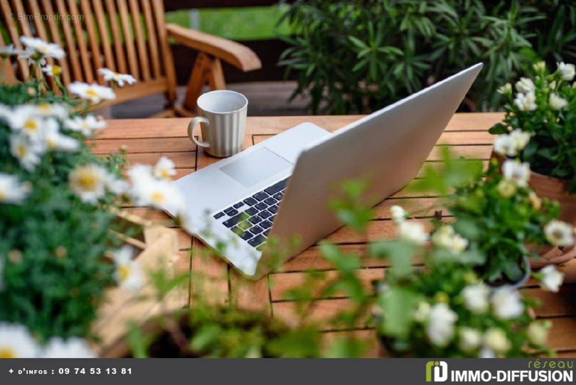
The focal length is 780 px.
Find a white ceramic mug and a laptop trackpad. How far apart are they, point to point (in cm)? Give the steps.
White ceramic mug: at (220, 122), depth ≈ 114.2 cm
Laptop trackpad: at (256, 167), depth ≈ 116.0 cm
Difference in the image plane ≈ 8.2 cm
Depth difference = 116.0 - 114.2 = 1.8 cm
Straight-line distance = √(difference in the image plane² + depth difference²) = √(8.2² + 1.8²) = 8.4 cm
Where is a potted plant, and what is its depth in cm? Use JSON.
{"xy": [450, 302], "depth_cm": 82.1}
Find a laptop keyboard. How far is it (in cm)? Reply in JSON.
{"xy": [254, 214], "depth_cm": 105.1}
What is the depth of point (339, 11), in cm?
173.5
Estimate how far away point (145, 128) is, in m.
1.265
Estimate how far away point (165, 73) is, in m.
1.688
